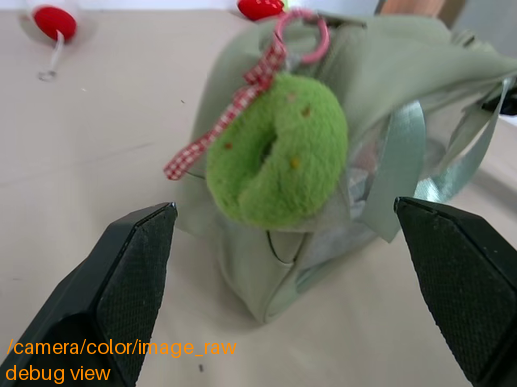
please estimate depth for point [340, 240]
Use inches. ~7.9 inches
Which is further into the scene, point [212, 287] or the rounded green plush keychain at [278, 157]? point [212, 287]
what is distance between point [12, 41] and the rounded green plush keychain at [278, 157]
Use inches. ~18.9 inches
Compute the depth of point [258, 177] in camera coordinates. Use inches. ~4.6 inches
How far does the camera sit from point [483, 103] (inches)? ~7.8 inches
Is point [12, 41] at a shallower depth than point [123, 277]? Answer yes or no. no
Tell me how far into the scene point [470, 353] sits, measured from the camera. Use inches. ~2.6 inches
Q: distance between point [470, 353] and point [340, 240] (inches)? ~5.3 inches
